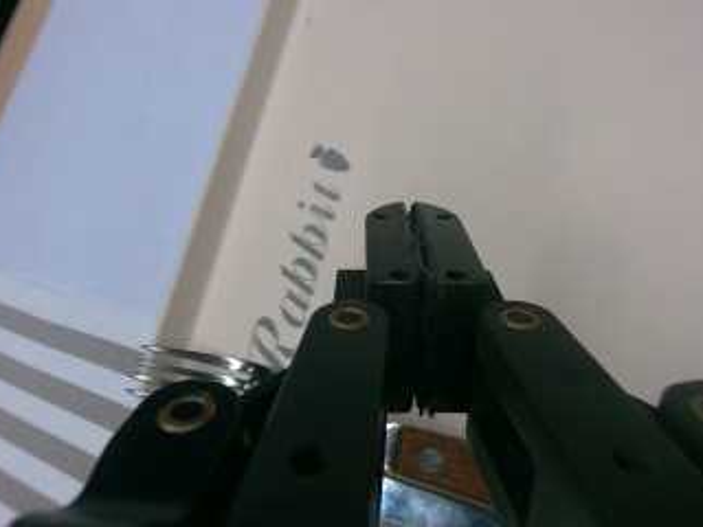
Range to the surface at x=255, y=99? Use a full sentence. The surface at x=255, y=99 is at a depth of 21 cm.
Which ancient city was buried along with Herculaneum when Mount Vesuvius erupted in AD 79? Pompeii was buried along with Herculaneum in that eruption.
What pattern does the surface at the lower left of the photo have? Grey and white stripes
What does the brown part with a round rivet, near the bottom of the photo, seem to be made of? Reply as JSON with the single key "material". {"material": "wood"}
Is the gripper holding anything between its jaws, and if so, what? Nothing, the jaws are closed
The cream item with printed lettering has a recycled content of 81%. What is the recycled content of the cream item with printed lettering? 81%
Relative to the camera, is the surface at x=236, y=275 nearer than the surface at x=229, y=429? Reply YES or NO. NO.
